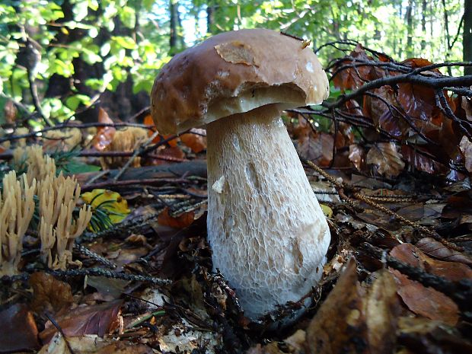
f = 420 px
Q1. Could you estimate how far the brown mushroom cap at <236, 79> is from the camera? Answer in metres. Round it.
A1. approx. 0.20 metres

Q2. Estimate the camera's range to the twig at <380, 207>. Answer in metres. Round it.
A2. approx. 0.26 metres

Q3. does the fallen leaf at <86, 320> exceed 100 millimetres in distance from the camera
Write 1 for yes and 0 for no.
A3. 1

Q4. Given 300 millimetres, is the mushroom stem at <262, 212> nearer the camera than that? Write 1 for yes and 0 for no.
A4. 1

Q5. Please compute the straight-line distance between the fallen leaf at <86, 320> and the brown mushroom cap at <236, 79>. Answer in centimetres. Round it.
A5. approx. 15 centimetres

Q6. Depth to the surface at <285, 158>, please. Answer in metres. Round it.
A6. approx. 0.24 metres

